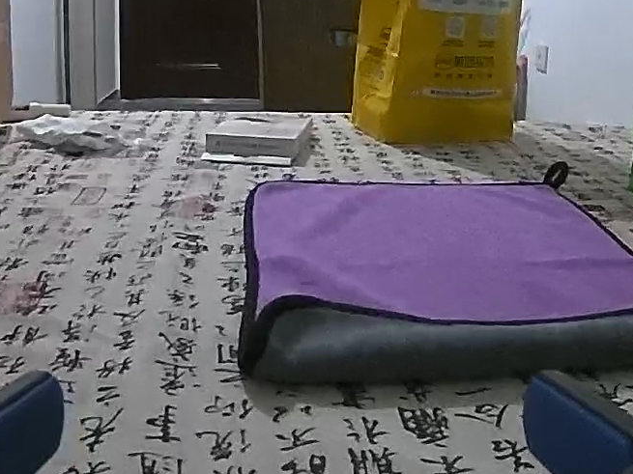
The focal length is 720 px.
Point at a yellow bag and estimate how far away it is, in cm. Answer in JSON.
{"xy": [441, 21], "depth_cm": 77.5}
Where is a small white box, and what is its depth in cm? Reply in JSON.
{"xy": [257, 139], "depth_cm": 73.8}
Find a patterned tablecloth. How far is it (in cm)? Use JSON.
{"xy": [127, 292], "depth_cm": 43.0}
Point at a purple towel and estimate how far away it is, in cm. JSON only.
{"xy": [445, 253], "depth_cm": 49.5}
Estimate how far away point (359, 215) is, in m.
0.57
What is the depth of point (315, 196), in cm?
60.9
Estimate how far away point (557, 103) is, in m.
2.07
